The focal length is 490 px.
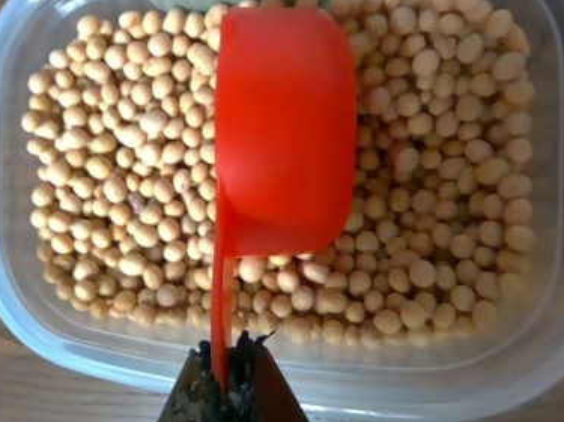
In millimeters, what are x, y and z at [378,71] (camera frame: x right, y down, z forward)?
(24, -35, 128)

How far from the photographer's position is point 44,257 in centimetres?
14.0

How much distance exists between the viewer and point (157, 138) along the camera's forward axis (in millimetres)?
139

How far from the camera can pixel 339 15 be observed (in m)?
0.129

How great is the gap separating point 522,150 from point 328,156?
0.049m

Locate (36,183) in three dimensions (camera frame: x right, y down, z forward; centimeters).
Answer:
(-7.4, -0.8, 14.0)

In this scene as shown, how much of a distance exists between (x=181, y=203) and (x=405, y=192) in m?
0.061

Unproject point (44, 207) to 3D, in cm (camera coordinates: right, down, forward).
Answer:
(-7.2, -0.1, 13.9)

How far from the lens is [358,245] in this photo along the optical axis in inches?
5.13

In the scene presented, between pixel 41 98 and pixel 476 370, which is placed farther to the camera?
pixel 41 98

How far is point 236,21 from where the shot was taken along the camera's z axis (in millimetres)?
107

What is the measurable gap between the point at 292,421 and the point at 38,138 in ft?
0.381

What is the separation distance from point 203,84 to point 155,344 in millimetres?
74

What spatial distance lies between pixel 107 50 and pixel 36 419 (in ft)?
0.572

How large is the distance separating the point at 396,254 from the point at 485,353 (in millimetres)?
30

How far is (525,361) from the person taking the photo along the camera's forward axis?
107 millimetres

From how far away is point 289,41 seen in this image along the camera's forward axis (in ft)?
0.342

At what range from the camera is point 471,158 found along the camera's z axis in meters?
0.126

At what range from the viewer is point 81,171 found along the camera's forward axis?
140mm

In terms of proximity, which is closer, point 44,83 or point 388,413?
point 388,413

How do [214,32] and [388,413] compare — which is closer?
[388,413]
